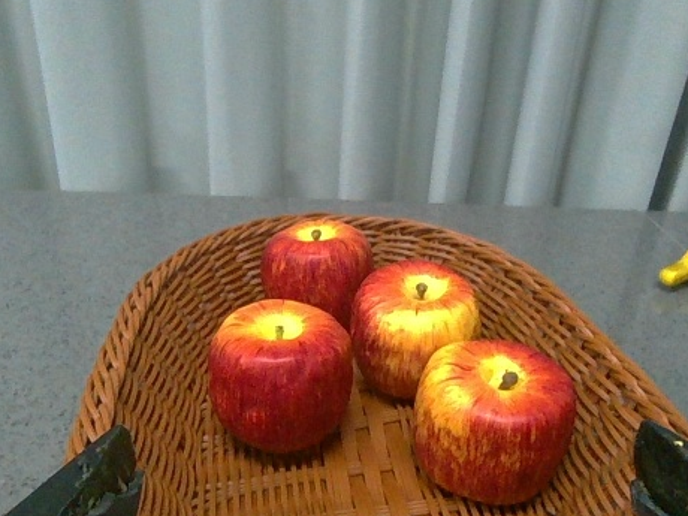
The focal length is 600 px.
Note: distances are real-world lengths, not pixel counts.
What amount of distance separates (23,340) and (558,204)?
0.564 metres

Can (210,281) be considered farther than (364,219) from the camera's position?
No

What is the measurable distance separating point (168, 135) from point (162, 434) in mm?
483

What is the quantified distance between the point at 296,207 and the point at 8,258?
285 millimetres

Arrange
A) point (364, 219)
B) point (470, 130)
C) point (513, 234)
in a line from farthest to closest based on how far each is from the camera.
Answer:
point (470, 130) > point (513, 234) > point (364, 219)

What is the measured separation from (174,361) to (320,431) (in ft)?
0.322

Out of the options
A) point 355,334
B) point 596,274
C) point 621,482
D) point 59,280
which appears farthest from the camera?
point 596,274

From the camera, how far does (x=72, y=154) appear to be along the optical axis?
641 mm

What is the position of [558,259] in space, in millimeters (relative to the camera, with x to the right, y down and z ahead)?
(193, 2, 546)

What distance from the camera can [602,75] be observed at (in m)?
0.638

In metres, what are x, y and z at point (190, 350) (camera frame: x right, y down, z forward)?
(-0.089, 0.054, 0.341)

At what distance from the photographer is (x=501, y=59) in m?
0.636

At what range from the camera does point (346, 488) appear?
0.270 meters

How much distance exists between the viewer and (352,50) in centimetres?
60.3

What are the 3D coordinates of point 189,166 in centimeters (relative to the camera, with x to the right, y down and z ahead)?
(-17.9, -10.4, 69.0)

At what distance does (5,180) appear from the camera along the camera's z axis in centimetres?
68.2

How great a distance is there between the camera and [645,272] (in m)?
0.525

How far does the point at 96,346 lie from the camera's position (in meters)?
0.386

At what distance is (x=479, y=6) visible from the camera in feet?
1.938

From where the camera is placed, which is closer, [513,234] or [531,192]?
[513,234]

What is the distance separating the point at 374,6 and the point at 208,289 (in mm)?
353

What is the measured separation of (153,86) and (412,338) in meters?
0.489

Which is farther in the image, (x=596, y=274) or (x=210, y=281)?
(x=596, y=274)
